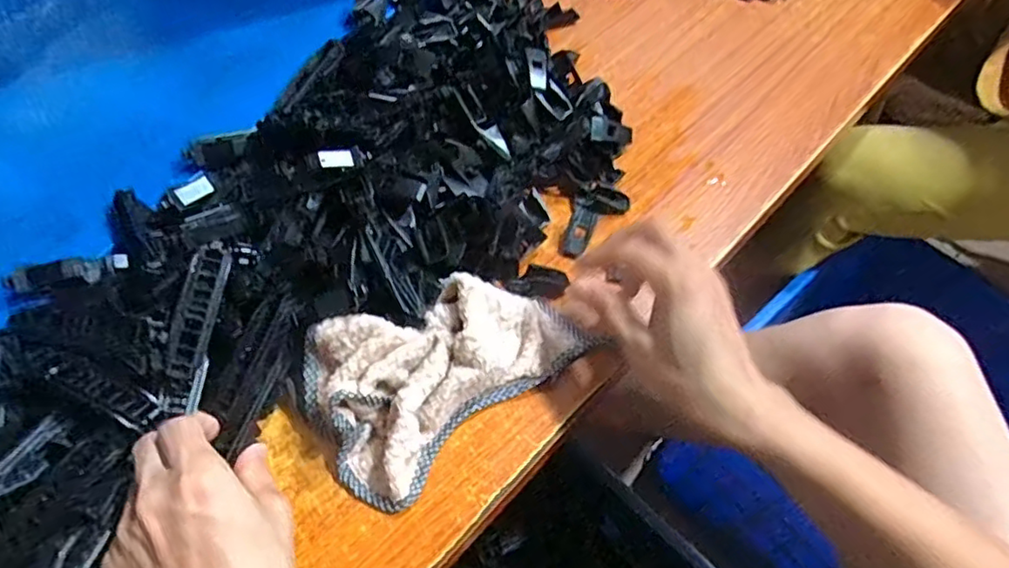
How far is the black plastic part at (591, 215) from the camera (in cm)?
44.9
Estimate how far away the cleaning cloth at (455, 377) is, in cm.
36.2
